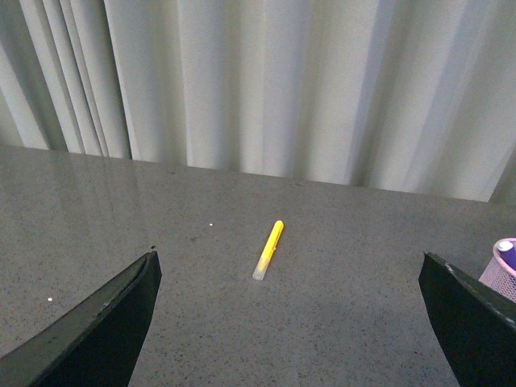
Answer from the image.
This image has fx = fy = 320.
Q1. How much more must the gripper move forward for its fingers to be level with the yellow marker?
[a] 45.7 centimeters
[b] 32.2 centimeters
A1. b

